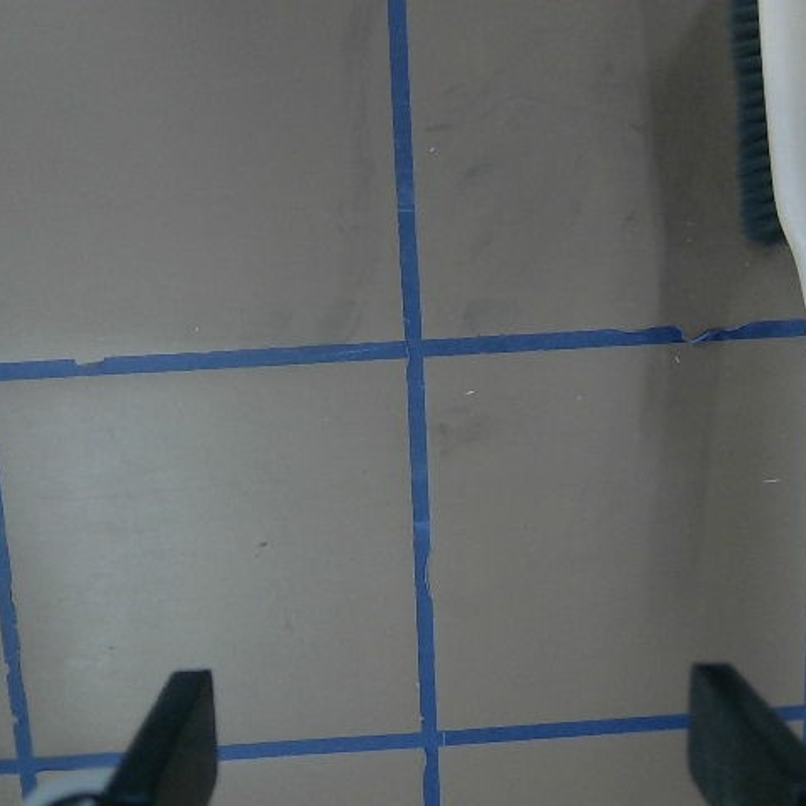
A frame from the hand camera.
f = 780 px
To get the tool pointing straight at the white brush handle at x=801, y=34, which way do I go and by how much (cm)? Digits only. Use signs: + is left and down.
(-18.6, -21.6)
